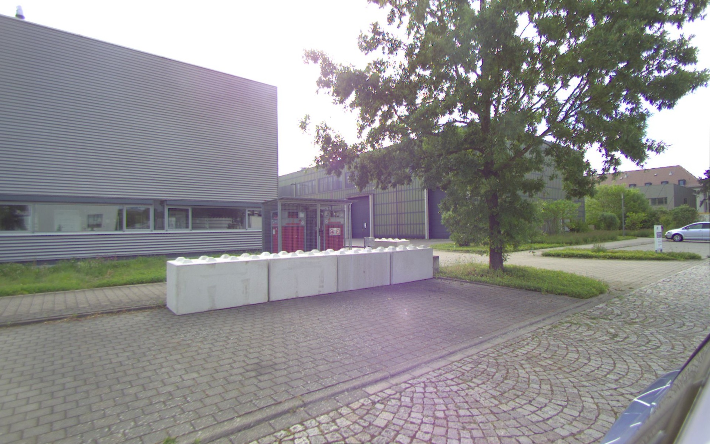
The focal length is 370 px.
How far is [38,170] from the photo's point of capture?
43.8ft

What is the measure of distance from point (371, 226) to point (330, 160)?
32.6 meters

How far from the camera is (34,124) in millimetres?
13304

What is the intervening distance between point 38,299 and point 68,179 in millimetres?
8936

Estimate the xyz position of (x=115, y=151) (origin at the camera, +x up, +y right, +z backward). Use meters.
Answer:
(2.56, -9.47, -14.85)

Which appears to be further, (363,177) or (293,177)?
(293,177)

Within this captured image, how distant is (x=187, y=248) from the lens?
1644cm

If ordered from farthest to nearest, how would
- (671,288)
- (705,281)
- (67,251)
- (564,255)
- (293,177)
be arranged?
1. (293,177)
2. (564,255)
3. (67,251)
4. (705,281)
5. (671,288)

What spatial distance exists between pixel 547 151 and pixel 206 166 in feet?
46.1

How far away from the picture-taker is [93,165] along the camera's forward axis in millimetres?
14362

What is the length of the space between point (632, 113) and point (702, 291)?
3916mm

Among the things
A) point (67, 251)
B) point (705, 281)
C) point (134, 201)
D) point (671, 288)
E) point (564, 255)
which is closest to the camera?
point (671, 288)

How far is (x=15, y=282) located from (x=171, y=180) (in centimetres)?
770

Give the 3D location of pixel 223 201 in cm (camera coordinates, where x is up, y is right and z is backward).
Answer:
(75, -601, -1739)

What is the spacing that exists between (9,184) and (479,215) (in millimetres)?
15746

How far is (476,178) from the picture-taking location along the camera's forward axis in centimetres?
1151

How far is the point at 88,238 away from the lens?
14205 millimetres

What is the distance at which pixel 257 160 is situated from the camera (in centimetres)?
1861

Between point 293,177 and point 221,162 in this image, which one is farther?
point 293,177

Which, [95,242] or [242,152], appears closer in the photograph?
[95,242]

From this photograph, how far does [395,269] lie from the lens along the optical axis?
9.07m

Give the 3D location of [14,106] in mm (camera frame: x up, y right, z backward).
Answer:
(3799, -11876, -12987)

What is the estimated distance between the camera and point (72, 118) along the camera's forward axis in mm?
14007
